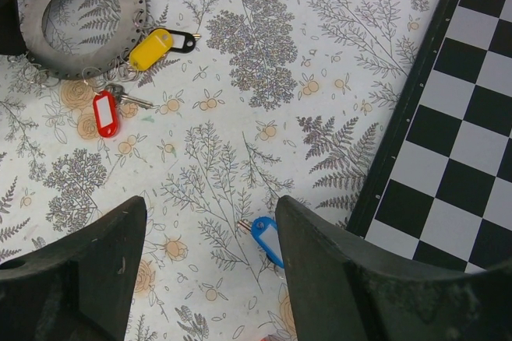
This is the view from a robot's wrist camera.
Query: Would the tool's pointing direction hit within 45 mm of the yellow-tagged key located at (154, 45)? Reply YES or NO.
Result: NO
Query: To center the gripper on the chequered board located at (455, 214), go left or right?
Result: Right
Query: The gripper needs to line up with the red-tagged key located at (104, 100); what side-to-side move does that take? Roughly is fine.
Result: 103 mm to the left
Query: In the approach direction, what's the distance between the fingertips and the red-tagged key located at (104, 100)? Roughly is fine.
Result: 172 mm
Query: remaining end effector advance to the chequered board? Roughly is fine.
Result: 51 mm
